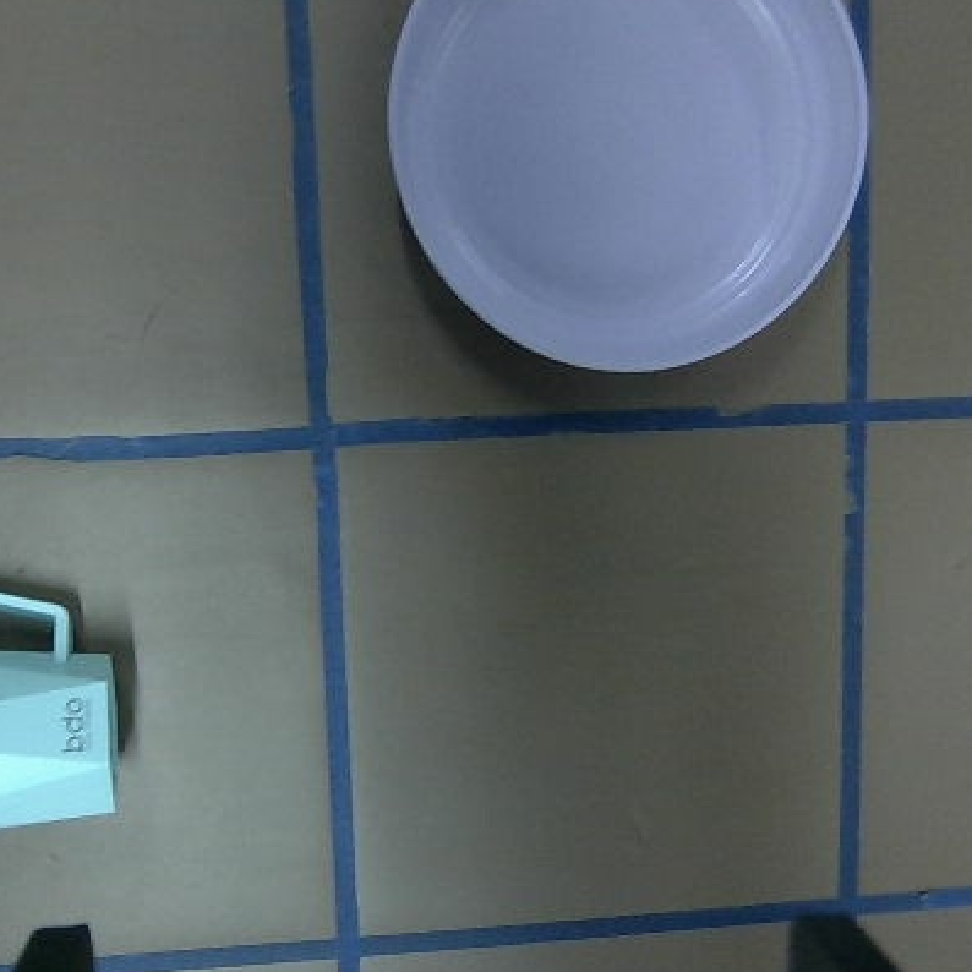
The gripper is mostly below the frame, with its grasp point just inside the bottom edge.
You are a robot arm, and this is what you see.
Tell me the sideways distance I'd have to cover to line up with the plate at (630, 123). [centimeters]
Right 11 centimeters.

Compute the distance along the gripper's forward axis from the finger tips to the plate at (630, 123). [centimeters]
35 centimeters.

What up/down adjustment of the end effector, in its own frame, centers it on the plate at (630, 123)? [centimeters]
Up 20 centimeters.

